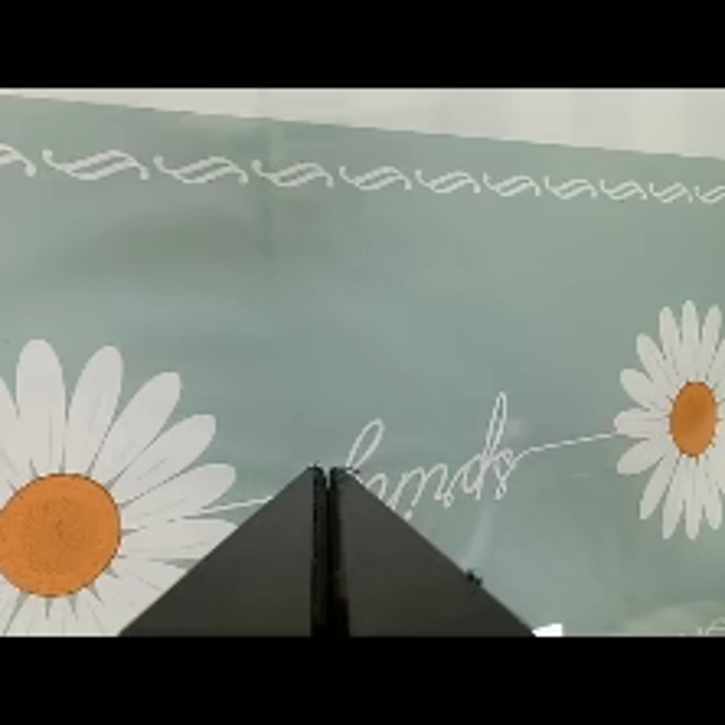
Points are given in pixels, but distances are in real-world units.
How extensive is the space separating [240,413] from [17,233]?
3.59 inches

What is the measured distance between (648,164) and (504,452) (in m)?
0.161

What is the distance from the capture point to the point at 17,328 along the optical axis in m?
0.231

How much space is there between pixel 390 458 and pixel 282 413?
0.051m

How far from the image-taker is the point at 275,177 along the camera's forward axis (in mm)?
278

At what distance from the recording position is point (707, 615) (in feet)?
1.367

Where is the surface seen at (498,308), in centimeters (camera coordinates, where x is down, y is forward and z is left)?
(-2.3, 33.4, -5.7)

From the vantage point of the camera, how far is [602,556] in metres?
0.372

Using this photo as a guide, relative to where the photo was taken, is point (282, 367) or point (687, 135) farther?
point (687, 135)

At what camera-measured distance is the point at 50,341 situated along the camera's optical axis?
23.7 centimetres

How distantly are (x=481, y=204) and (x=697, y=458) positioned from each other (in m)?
0.186

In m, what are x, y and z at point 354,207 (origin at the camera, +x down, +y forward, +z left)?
(-0.058, 0.296, 0.003)

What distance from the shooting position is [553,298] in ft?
1.153

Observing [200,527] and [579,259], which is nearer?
[200,527]

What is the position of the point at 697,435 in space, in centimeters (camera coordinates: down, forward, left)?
(3.8, 40.7, -17.2)

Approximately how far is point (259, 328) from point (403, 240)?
7.1 cm

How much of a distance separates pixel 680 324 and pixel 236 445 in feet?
0.804

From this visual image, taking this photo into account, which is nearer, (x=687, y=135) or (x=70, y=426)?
(x=70, y=426)

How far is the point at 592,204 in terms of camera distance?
1.193 feet

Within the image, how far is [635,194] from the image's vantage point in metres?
0.379

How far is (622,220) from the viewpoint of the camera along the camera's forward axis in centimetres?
37.4
